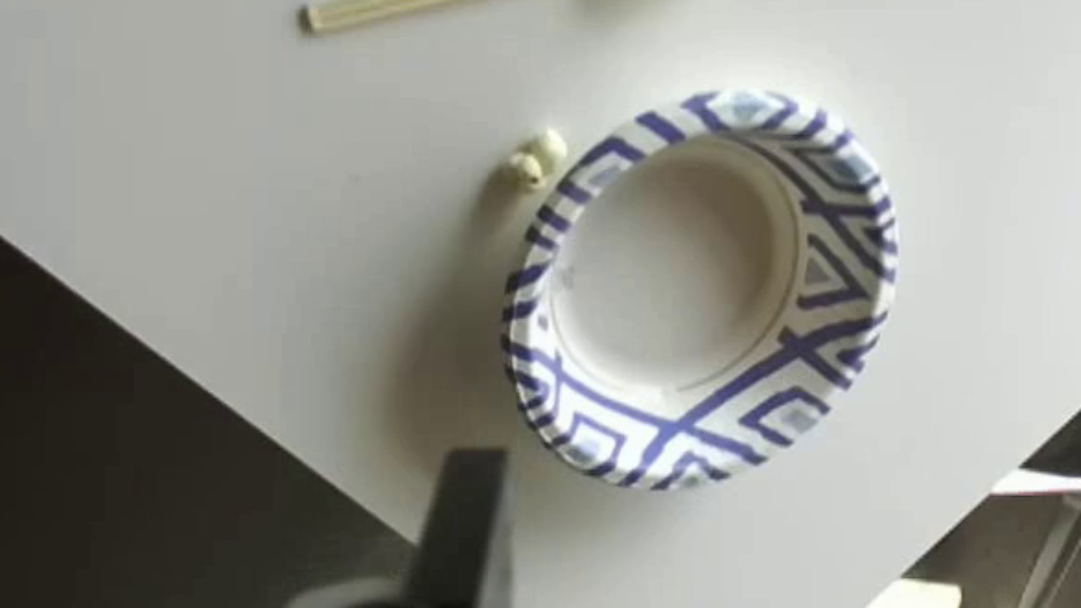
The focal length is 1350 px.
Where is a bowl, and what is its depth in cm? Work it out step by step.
Pixel: (700, 280)
Endpoints: (560, 457), (839, 121)
Apparent size = sqrt((839 - 560)^2 + (457 - 121)^2) = 437 px
Real size ≈ 14.9 cm
Distance from the camera = focal length * real size / apparent size = 1350 * 14.9 / 437 = 46.0 cm
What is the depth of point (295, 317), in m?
0.447
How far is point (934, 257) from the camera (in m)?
0.545
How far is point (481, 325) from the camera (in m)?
0.477
